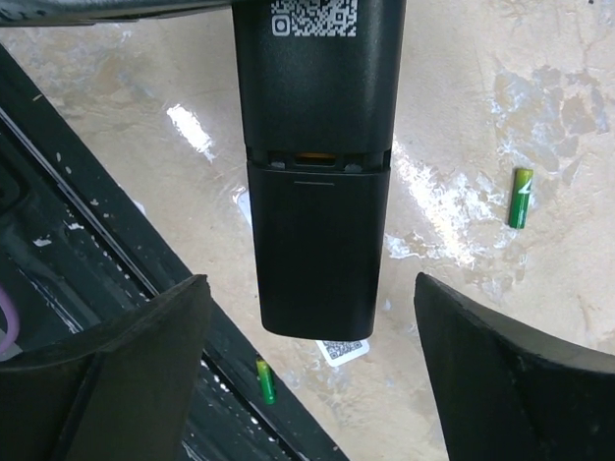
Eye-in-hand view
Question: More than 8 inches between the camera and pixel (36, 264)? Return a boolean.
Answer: true

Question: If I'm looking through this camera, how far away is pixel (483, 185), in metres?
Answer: 0.28 metres or so.

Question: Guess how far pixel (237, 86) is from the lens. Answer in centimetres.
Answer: Around 27 centimetres.

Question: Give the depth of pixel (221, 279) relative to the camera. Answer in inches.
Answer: Roughly 12 inches from the viewpoint.

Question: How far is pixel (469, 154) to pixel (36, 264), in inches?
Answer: Just about 13 inches.

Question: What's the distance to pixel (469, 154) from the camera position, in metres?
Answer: About 0.27 metres from the camera.

